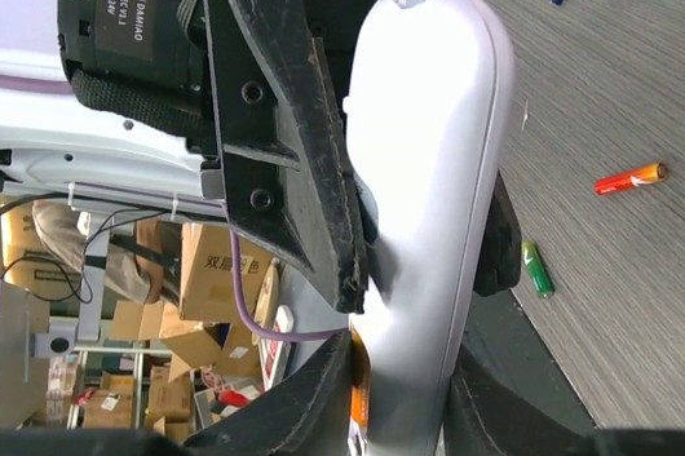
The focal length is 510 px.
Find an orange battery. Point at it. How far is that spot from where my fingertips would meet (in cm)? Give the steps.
Where the fingertips would meet: pixel (396, 343), depth ≈ 14.9 cm
Orange battery: pixel (644, 176), depth ≈ 28.0 cm
Forward = object depth - fingertip depth = 28.0 - 14.9 = 13.1 cm
Right of the fingertips ≈ 13.5 cm
Down from the fingertips ≈ -7.7 cm
Straight-line distance = sqrt(forward^2 + right^2 + down^2) = sqrt(13.1^2 + 13.5^2 + (-7.7)^2) = 20.3 cm
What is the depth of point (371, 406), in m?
0.121
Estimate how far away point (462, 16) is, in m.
0.073
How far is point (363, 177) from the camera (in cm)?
9.4
